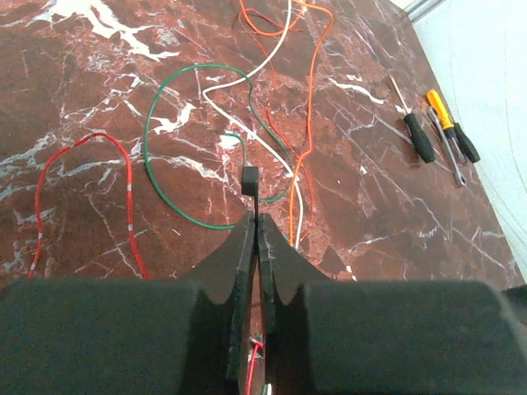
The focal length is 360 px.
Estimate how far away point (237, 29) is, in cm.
33.9
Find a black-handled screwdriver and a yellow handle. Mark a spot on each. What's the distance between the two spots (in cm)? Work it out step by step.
Black-handled screwdriver: pixel (420, 142), depth ≈ 47.8 cm
Yellow handle: pixel (433, 96), depth ≈ 59.0 cm
Gap in the image plane ≈ 11.3 cm
Depth gap = 59.0 - 47.8 = 11.2 cm
Distance = √(gap in the image plane² + depth gap²) = √(11.3² + 11.2²) = 15.9 cm
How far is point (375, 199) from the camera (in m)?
0.374
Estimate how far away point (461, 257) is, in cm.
44.6
